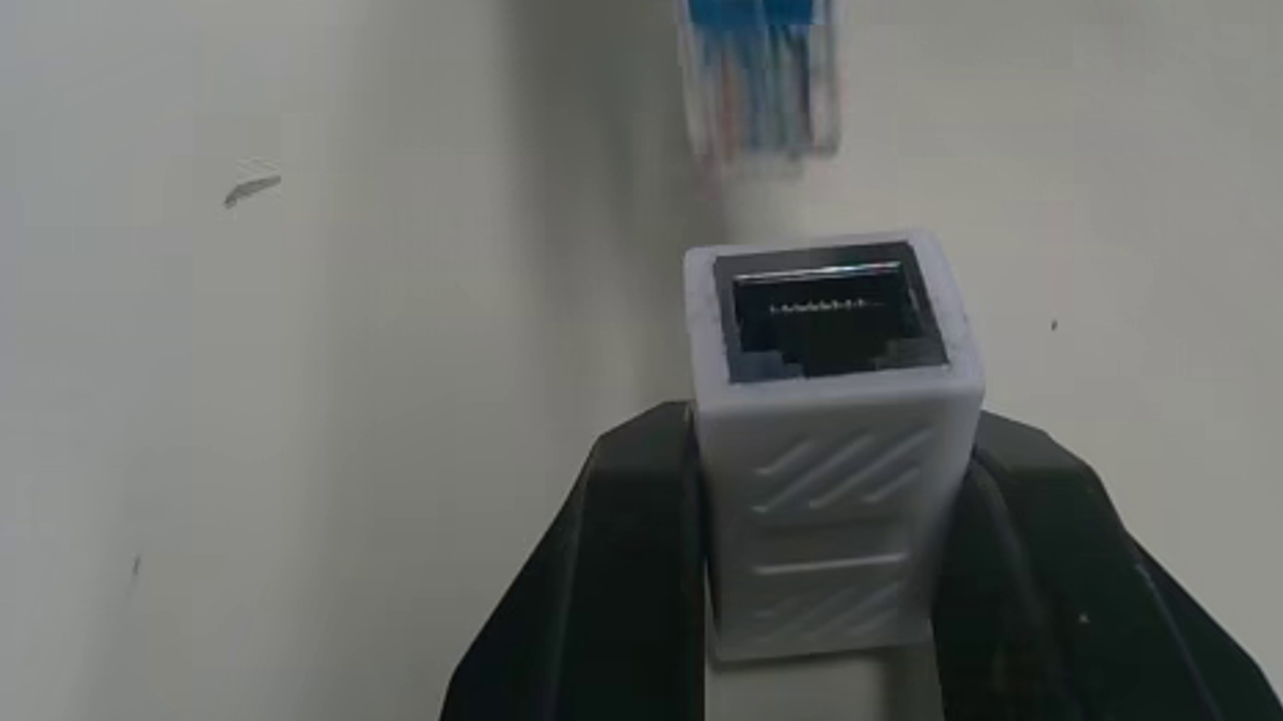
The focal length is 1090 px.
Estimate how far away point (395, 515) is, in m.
0.10
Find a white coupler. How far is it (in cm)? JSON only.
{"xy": [832, 416], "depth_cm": 7.6}
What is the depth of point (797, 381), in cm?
7.6
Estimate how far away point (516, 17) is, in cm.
13.9
